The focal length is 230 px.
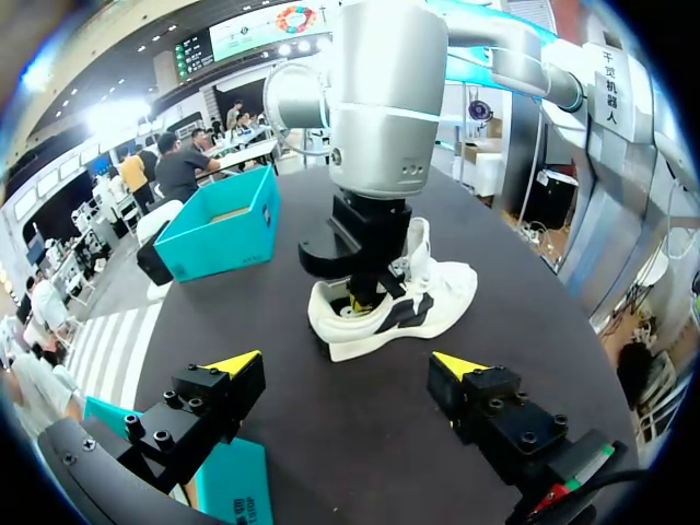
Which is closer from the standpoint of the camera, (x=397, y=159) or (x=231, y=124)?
(x=397, y=159)

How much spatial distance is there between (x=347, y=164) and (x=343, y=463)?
0.34 m

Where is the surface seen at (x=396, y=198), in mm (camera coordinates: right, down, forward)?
(42, -60, 189)

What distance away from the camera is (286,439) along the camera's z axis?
0.818 ft

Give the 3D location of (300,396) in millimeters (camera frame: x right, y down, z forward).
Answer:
(-70, 189, 298)

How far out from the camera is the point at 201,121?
3687 mm

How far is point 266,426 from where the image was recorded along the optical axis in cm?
26.4

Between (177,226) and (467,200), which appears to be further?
(467,200)

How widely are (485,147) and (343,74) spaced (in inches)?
87.77

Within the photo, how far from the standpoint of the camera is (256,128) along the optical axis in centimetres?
362.3

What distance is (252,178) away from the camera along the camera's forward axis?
28.77 inches

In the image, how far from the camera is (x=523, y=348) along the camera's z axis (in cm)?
28.9

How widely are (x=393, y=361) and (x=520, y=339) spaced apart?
0.23 meters

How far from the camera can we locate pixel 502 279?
403 mm

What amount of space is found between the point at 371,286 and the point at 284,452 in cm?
26.4

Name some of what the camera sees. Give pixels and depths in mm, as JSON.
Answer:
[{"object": "shoe", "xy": [420, 301], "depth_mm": 303}]

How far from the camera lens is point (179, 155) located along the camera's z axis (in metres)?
1.32
